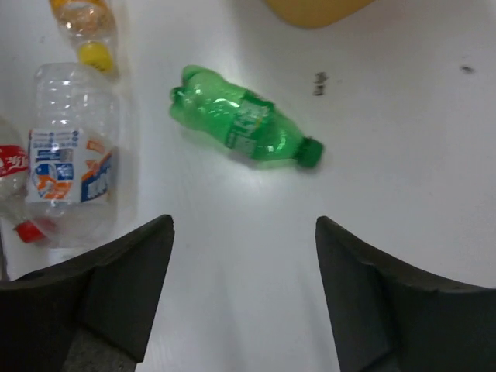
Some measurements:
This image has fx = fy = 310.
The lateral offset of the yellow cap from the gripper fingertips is 0.17 m to the left.
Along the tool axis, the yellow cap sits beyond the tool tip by 0.23 m.
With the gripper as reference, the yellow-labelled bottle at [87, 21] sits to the left.
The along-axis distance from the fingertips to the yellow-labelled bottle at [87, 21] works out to 0.26 m.
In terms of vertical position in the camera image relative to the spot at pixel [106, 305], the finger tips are further up.
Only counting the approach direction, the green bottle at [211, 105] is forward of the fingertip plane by 0.16 m.
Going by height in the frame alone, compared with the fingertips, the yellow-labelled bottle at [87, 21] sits higher.
